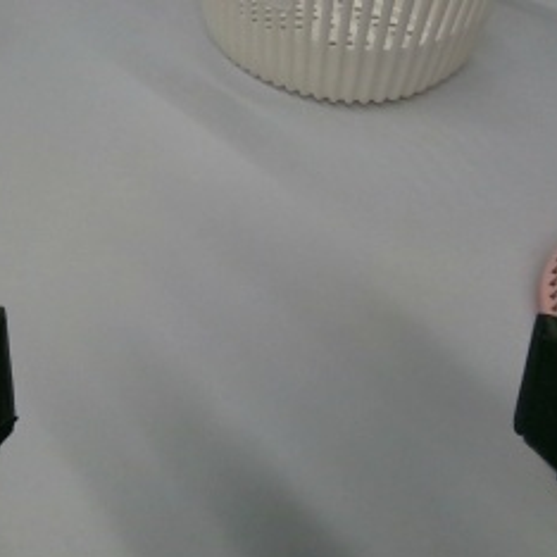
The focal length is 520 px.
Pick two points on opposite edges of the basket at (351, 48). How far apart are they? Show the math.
Actual size ≈ 11.7 cm
Edge pixels: (224, 52), (470, 52)
Size in pixels = 470 - 224 = 246 px
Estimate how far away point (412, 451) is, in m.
0.160
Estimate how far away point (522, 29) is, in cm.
27.5
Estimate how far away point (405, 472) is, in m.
0.156
